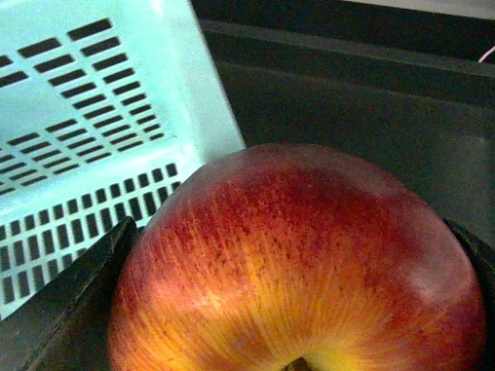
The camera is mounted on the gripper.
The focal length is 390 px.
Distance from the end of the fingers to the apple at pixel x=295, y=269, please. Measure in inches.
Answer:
About 1.5in from the apple at pixel x=295, y=269.
